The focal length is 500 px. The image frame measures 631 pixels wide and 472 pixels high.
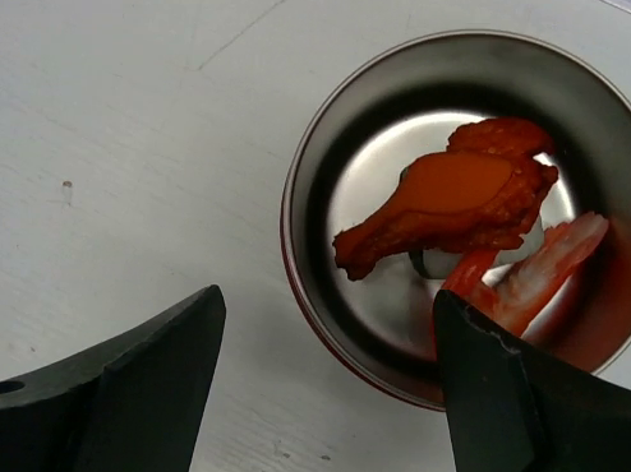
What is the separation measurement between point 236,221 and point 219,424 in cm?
8.0

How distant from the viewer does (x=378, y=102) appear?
0.604ft

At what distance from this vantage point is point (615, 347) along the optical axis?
0.14m

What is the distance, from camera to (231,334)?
7.85 inches

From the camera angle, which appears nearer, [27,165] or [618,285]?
[618,285]

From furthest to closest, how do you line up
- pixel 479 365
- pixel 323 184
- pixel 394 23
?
pixel 394 23 > pixel 323 184 > pixel 479 365

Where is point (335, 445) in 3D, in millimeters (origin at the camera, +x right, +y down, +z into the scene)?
(8, 81, 190)

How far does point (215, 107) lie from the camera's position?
0.21 meters

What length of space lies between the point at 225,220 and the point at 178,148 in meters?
0.04

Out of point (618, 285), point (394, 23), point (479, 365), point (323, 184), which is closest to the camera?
point (479, 365)

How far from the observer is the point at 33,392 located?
7.6cm

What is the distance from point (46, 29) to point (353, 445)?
8.54 inches

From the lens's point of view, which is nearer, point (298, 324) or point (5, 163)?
point (298, 324)

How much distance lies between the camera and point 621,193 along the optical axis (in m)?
0.16

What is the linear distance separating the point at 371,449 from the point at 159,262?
11.2 centimetres

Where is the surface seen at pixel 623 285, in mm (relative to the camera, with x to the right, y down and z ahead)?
(96, 15, 148)

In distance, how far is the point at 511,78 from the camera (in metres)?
0.17

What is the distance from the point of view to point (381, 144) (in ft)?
0.65

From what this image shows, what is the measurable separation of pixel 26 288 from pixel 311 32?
15.8 cm

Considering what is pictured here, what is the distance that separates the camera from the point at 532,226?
0.15 m

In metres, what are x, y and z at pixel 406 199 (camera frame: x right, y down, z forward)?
(0.027, -0.011, 0.147)
